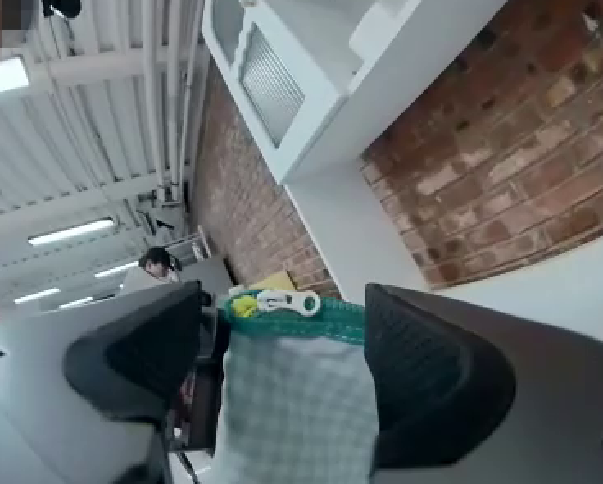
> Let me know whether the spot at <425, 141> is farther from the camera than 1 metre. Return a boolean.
false
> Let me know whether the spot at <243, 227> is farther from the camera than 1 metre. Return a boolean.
true
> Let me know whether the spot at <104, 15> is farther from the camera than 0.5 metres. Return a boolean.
true
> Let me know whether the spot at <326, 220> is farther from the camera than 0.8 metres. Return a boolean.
false
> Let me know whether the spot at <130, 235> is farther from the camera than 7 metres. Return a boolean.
false
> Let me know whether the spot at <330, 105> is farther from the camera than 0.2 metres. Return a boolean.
true
